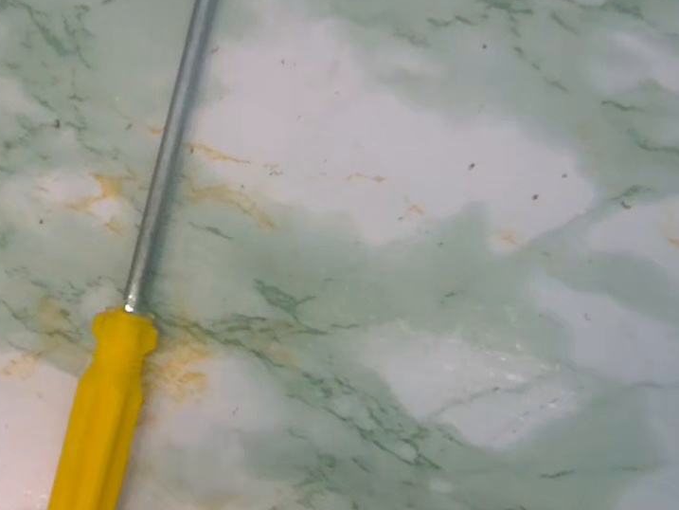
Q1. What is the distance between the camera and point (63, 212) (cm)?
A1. roughly 16.5 cm

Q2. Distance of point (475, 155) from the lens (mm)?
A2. roughly 182 mm

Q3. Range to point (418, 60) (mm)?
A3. roughly 181 mm

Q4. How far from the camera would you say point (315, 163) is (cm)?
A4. roughly 17.6 cm

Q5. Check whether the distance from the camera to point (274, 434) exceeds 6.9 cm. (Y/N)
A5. Y

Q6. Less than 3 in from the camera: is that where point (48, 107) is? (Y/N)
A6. N

